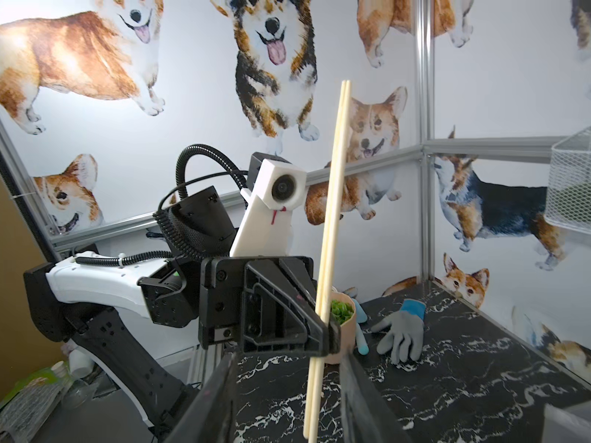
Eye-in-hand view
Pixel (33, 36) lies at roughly 48.6 cm from the camera.
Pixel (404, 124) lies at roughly 73.3 cm from the camera.
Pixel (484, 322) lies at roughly 64.9 cm from the camera.
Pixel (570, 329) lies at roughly 52.4 cm from the camera.
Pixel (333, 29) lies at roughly 62.2 cm from the camera.
